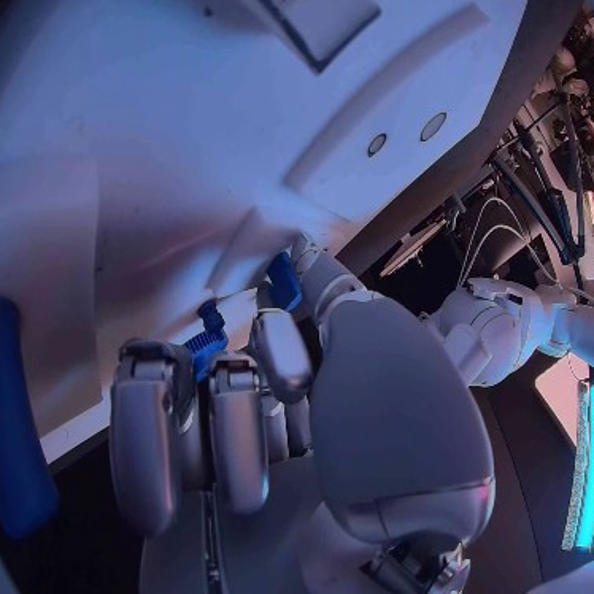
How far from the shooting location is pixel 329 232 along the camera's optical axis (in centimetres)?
16.9

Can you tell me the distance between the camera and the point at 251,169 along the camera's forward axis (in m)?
0.081

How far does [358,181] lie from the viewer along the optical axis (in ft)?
0.402

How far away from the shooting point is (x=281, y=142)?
3.09 inches

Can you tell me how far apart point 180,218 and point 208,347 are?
0.113 meters

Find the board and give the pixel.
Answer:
[153, 126]

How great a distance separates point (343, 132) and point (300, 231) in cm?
6.1

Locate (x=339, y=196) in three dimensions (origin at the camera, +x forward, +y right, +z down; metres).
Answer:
(0.123, 0.024, -0.049)

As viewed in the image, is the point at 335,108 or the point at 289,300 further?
the point at 289,300

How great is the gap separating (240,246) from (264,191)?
26 mm

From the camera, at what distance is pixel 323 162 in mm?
91

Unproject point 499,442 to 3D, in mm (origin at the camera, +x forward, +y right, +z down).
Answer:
(1146, 1771, 979)

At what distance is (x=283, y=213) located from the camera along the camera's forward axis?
0.113m

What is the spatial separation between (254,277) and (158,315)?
63 millimetres

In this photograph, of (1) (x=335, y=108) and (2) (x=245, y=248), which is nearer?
(1) (x=335, y=108)

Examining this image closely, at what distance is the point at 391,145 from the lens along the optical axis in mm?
106

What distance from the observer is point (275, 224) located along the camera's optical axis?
11.2cm

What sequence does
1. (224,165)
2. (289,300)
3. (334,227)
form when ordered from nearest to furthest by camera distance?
(224,165) < (289,300) < (334,227)
